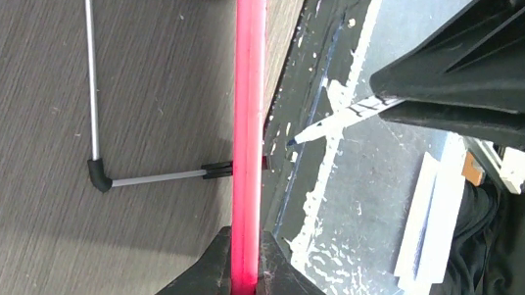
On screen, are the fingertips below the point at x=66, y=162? Yes.
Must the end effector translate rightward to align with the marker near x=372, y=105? yes
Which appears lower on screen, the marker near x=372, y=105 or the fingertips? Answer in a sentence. In the photo, the fingertips appear lower than the marker near x=372, y=105.
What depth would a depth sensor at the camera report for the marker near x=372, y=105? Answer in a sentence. It's about 22.8 cm away.
